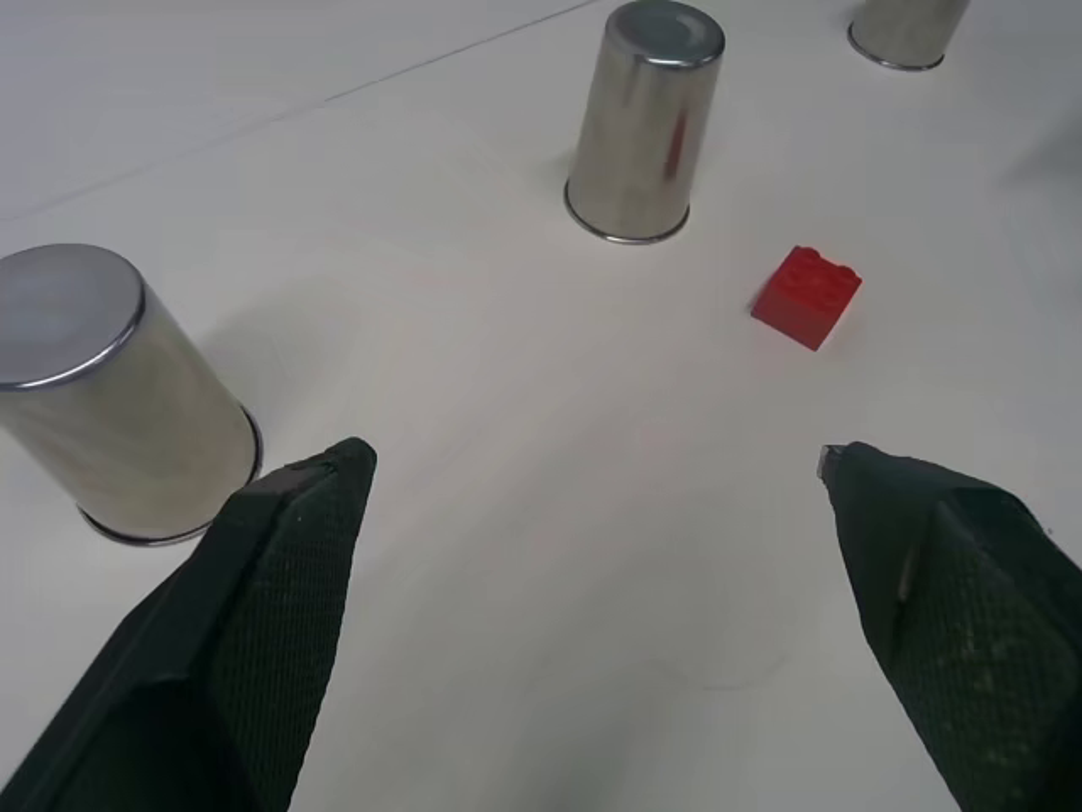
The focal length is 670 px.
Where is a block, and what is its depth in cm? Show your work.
Position in the image: (807, 296)
Edge pixels: (783, 332), (826, 259)
Size in the image = √((826 − 783)² + (332 − 259)²) = 85 px
True size ≈ 3.5 cm
Depth = focal length × true size ÷ size in the image = 670 × 3.5 ÷ 85 = 27.6 cm
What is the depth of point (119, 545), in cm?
21.8
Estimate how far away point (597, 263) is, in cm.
29.6
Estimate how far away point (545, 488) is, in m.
0.235
